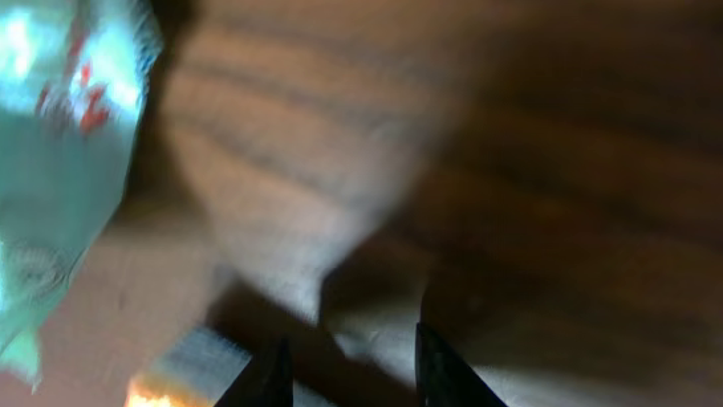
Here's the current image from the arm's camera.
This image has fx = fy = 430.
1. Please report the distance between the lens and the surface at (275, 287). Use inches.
4.2 inches
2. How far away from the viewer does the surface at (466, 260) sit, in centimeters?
9.0 centimeters
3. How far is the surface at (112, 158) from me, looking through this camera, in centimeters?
9.8 centimeters
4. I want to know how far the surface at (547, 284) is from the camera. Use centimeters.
8.6 centimeters
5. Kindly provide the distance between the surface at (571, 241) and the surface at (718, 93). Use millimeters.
33 millimeters
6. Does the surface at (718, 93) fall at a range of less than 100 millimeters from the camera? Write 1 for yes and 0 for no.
1
